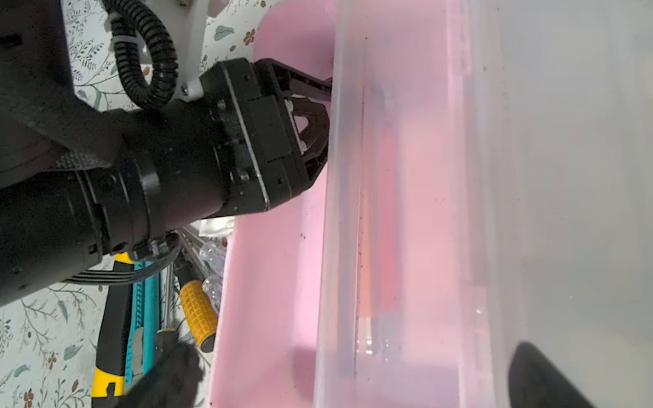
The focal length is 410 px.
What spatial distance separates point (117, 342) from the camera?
0.40 metres

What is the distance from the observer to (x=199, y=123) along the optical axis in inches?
7.52

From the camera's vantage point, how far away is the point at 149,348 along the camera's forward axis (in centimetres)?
37.7

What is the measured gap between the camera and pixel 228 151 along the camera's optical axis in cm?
19.7

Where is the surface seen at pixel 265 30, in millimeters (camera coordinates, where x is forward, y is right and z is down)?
(296, -46, -124)

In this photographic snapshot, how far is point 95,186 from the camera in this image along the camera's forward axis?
165mm

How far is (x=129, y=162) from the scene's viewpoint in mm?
172

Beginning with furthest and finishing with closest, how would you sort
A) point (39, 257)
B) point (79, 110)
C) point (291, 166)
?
1. point (291, 166)
2. point (39, 257)
3. point (79, 110)

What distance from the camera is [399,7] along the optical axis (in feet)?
0.75

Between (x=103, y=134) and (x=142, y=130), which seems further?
(x=142, y=130)

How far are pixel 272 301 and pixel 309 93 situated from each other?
0.466 feet

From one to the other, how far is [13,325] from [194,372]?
561 mm

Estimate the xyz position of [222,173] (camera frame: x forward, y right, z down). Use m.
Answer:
(0.198, -0.049, -0.015)

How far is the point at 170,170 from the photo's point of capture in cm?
18.0

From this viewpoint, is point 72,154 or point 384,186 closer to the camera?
point 72,154

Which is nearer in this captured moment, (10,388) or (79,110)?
(79,110)

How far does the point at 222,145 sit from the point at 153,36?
0.05m

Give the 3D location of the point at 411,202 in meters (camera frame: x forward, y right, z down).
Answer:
(0.278, 0.058, -0.003)

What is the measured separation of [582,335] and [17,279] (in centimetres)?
25.1

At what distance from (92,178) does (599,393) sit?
24.9 centimetres

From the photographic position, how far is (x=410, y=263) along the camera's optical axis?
0.27 meters

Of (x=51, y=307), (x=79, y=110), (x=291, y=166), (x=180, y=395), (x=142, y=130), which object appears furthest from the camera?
(x=51, y=307)
